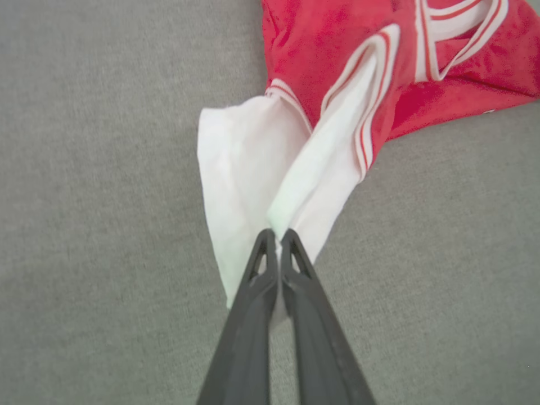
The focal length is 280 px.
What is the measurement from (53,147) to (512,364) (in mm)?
362

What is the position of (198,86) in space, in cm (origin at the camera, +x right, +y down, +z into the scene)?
(-5.3, -8.6, 20.5)

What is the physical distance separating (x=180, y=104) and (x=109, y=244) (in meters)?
0.105

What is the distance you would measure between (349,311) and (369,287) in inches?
0.81

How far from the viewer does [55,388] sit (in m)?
0.152

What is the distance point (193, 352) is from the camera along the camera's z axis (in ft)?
0.536

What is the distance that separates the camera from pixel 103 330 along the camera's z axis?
0.524 ft

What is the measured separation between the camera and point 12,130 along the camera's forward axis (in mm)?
185

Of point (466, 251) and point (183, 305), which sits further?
point (466, 251)

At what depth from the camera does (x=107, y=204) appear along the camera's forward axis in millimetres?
176

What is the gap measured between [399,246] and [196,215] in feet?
0.459

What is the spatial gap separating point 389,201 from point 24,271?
23.5 centimetres

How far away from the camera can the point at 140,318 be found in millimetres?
163

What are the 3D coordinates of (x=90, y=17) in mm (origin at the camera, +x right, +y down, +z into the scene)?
(-145, -150, 219)

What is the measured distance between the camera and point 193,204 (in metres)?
0.181

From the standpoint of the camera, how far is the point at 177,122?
19.5cm

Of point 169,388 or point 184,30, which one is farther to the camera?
point 184,30

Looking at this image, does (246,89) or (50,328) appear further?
(246,89)

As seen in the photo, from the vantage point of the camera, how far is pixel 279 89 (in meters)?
0.171

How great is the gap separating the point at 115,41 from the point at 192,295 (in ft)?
0.658

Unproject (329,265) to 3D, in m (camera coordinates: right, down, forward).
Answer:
(0.039, 0.041, 0.182)
